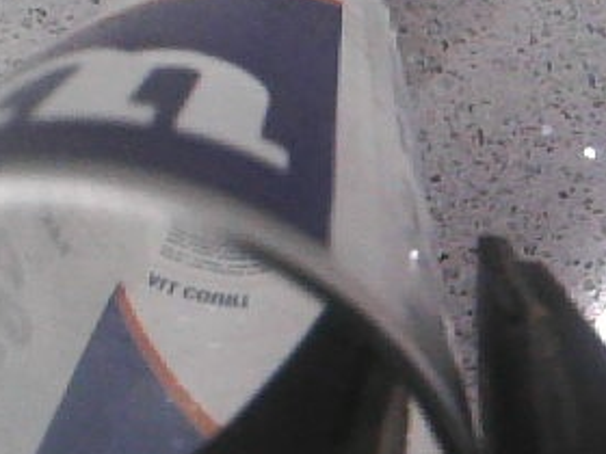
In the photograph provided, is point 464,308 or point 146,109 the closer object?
point 146,109

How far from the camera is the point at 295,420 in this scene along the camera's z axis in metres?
0.089

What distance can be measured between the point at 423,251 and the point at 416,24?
66 mm

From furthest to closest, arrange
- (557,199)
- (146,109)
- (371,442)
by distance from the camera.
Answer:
(557,199) > (146,109) > (371,442)

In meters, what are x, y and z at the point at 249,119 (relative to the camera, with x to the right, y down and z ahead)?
(-0.006, -0.011, 0.112)

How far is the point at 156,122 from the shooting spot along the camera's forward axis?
4.15 inches

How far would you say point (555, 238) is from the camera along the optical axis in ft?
0.945

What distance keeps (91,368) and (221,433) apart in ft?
0.274

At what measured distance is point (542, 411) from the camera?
90 mm

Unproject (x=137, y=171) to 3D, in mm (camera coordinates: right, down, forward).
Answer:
(-15, -5, 99)

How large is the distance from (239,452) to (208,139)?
0.032 m

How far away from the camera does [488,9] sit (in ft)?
0.959

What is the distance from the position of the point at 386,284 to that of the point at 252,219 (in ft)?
0.047

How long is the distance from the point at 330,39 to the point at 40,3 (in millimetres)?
156

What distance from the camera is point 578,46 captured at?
288mm

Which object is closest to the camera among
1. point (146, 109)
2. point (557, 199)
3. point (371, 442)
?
point (371, 442)

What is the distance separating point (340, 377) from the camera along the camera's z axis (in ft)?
0.315

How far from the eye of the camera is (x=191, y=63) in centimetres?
12.3

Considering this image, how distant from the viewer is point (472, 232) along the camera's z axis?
0.291 metres

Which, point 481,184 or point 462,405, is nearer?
point 462,405

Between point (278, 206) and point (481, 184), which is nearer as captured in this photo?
point (278, 206)

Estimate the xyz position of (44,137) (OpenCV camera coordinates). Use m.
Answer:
(-0.024, -0.009, 0.102)

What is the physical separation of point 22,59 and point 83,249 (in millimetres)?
157
